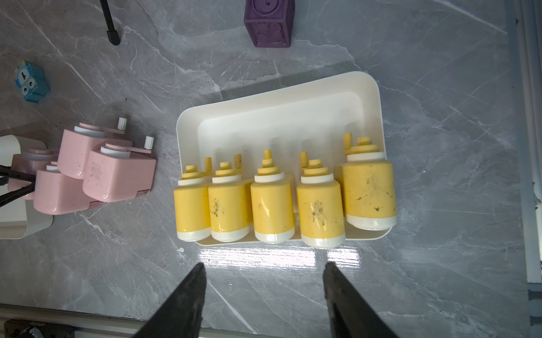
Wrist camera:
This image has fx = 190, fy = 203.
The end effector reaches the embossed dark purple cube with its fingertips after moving 0.2 cm to the right, 13.8 cm up and 22.4 cm forward.
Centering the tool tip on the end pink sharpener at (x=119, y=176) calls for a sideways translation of 20.8 cm to the left.
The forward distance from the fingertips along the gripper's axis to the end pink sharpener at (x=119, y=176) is 17.0 cm.
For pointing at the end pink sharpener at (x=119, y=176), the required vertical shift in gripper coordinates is down.
